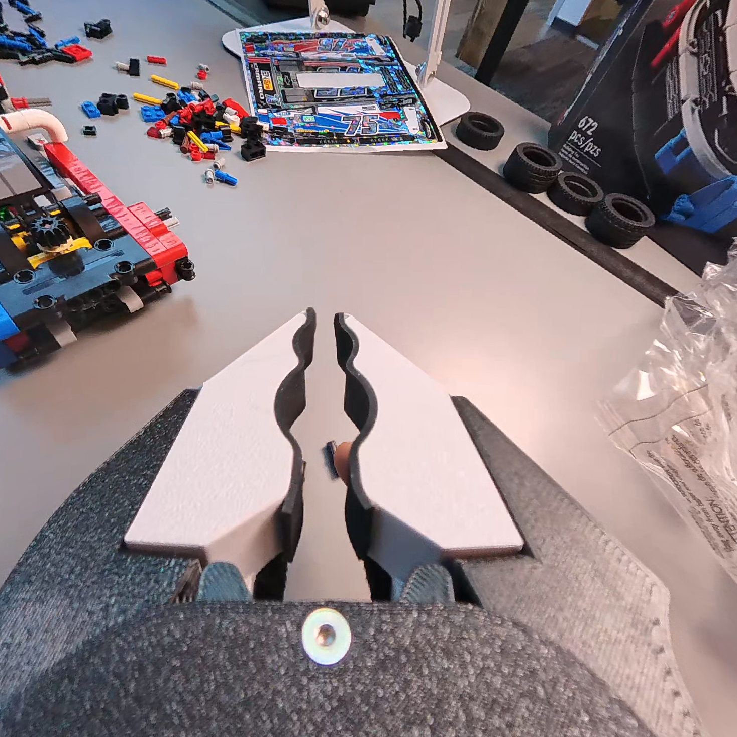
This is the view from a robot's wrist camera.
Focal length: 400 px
Operator: Which one is more in the foreground, the spot at pixel (239, 430) or the spot at pixel (418, 340)?
(A) the spot at pixel (418, 340) (B) the spot at pixel (239, 430)
Robot: B
Operator: Which one is more in the foreground, the spot at pixel (153, 4) or the spot at pixel (198, 351)?
(A) the spot at pixel (153, 4) (B) the spot at pixel (198, 351)
Robot: B
Operator: Which one is more in the foreground, the spot at pixel (335, 149) or the spot at pixel (367, 503)?
(A) the spot at pixel (335, 149) (B) the spot at pixel (367, 503)
Robot: B
Operator: From the camera, how far is the spot at pixel (202, 15)?
(A) 7.3 inches (B) 15.7 inches
Robot: B
